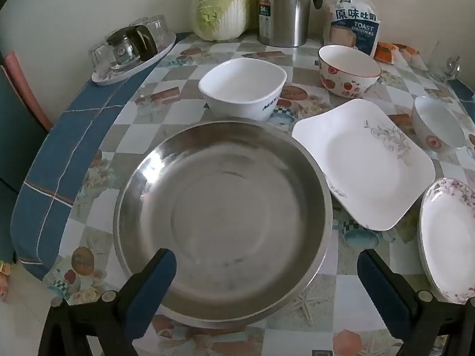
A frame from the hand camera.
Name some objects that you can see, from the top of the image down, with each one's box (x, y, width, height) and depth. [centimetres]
1. clear drinking glass: [143, 15, 28, 36]; 40.8 cm
2. white tray: [91, 34, 85, 52]; 38.6 cm
3. white round bowl: [318, 45, 64, 54]; 27.6 cm
4. white round bowl: [198, 57, 89, 64]; 32.2 cm
5. white round bowl: [412, 97, 54, 56]; 27.6 cm
6. white square plate: [292, 99, 143, 132]; 26.0 cm
7. large metal basin: [114, 120, 218, 208]; 24.0 cm

